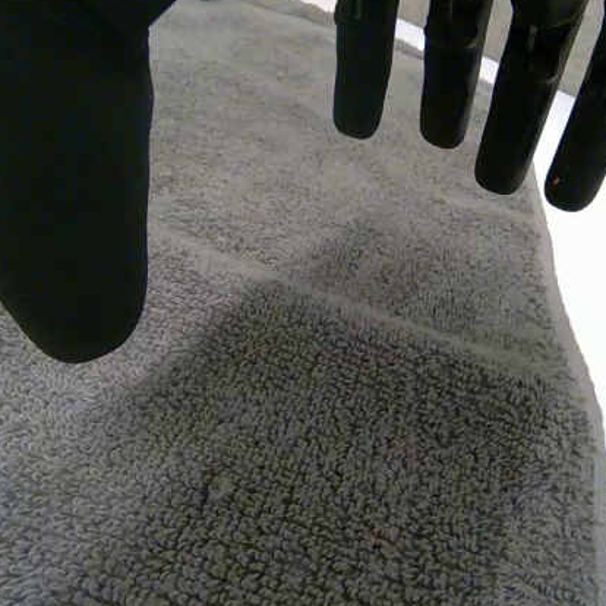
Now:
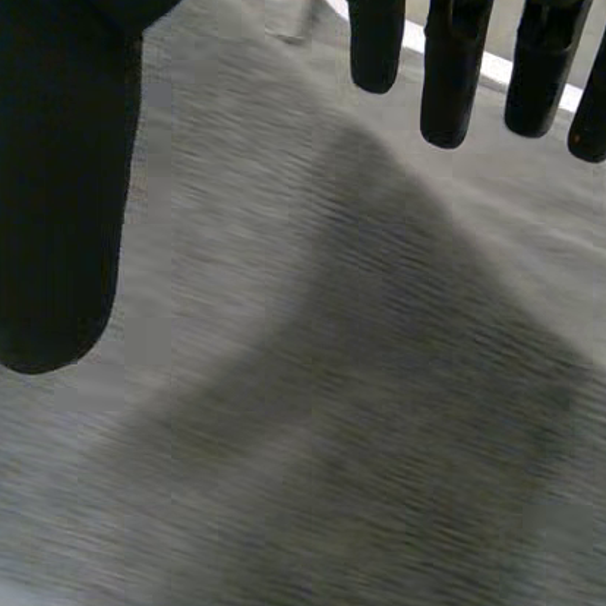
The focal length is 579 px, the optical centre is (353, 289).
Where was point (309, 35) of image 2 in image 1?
out of view
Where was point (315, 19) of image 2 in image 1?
out of view
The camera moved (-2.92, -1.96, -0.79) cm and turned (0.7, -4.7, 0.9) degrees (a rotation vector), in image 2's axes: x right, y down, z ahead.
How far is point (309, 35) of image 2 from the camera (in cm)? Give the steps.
Same point in image 1: out of view, so can't triangulate
Estimated depth ≈ 46.8 cm
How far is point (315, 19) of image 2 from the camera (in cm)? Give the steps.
Same point in image 1: out of view, so can't triangulate
Estimated depth ≈ 48.4 cm
